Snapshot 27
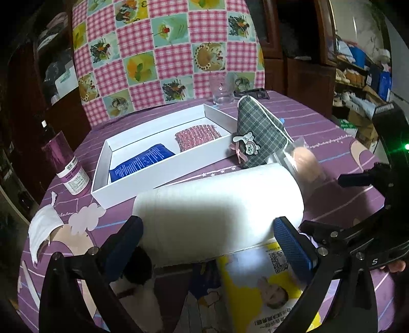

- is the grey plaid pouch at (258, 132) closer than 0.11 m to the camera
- No
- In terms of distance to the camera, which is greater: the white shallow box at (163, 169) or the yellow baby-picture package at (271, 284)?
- The white shallow box
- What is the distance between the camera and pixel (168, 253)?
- Approx. 0.108 m
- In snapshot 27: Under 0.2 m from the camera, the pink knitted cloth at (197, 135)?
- No
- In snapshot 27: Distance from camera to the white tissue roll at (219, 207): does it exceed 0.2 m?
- No
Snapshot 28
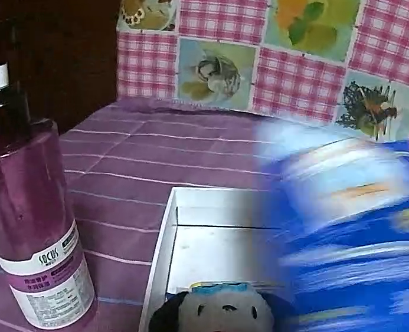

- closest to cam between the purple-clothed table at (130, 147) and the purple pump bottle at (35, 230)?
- The purple pump bottle
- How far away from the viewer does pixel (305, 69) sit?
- Approx. 0.490 m
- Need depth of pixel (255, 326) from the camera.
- Approx. 0.144 m
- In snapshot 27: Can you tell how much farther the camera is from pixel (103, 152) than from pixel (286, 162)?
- Approx. 0.102 m
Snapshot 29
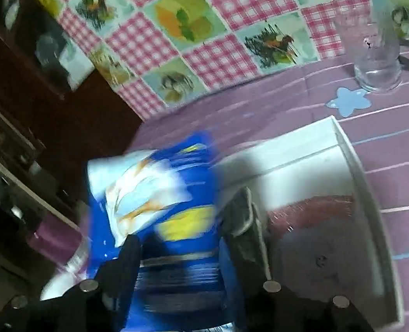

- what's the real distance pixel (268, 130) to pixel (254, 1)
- Approx. 0.209 m
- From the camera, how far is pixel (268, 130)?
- Approx. 0.325 m
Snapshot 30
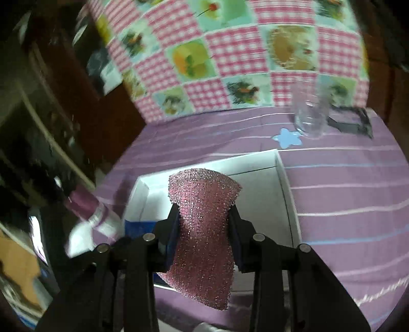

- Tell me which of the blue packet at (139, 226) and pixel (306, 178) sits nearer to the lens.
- Pixel (306, 178)
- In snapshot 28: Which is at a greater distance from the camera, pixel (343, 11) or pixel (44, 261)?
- Pixel (343, 11)
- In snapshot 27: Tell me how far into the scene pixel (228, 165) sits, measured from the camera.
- Approx. 0.240 m
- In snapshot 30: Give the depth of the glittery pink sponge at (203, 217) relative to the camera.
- Approx. 0.101 m
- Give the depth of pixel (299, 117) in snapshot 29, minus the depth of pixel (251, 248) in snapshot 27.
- 0.187 m
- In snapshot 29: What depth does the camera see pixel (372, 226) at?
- Approx. 0.149 m
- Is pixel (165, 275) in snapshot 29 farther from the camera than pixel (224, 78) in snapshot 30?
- No
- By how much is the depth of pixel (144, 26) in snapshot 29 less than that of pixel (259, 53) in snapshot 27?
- 0.064 m
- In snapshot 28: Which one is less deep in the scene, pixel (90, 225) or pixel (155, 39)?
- Pixel (90, 225)
